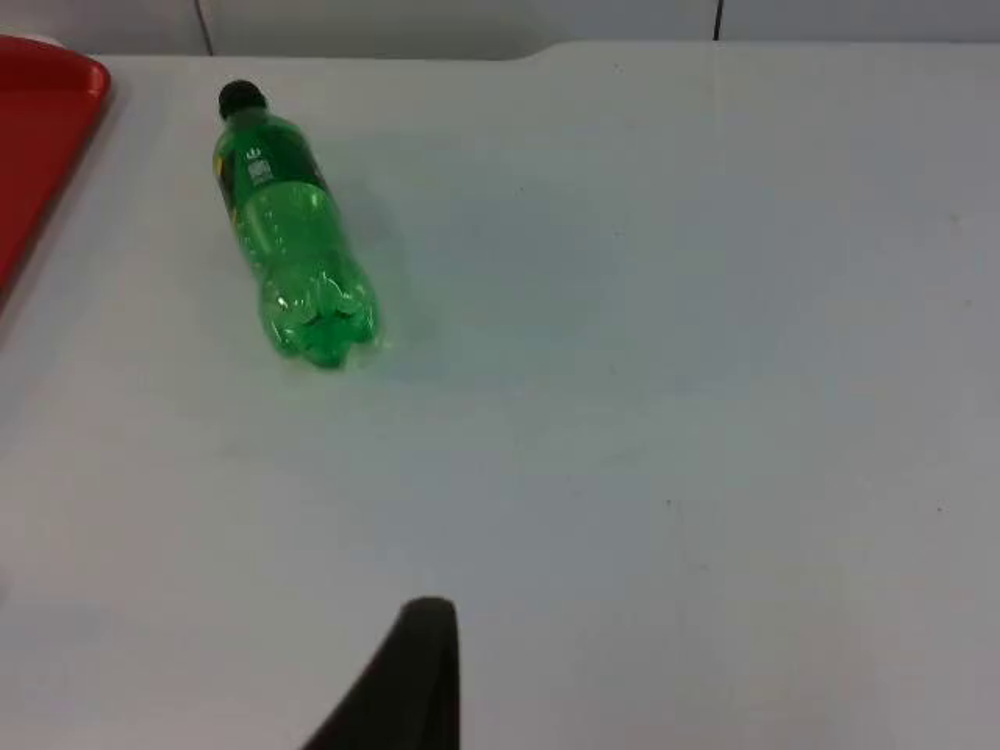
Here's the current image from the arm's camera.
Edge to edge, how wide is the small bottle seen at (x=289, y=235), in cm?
~5.8 cm

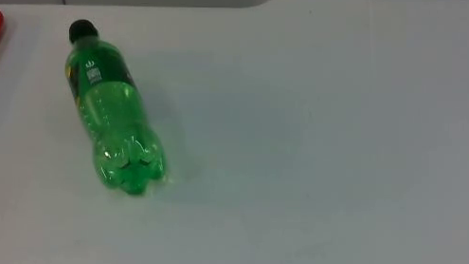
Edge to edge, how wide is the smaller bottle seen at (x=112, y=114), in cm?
~5.9 cm

